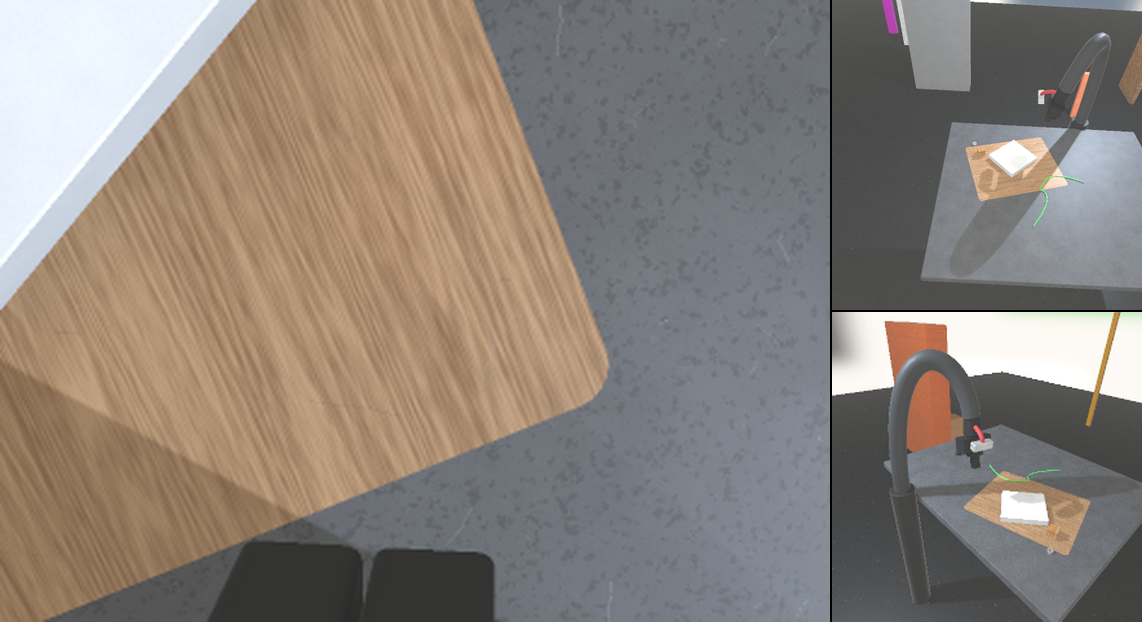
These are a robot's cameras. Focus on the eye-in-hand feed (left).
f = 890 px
1. What's the range from the camera to point (x=791, y=153)?
~22.7 cm.
2. At what distance from the camera does point (x=42, y=175) appear?
~21.4 cm.
3. Can you tell if point (x=438, y=136) is more than 10 cm away from the camera?
Yes.
4. How far into the scene is point (x=93, y=0), counting from the camera?
~21.0 cm.
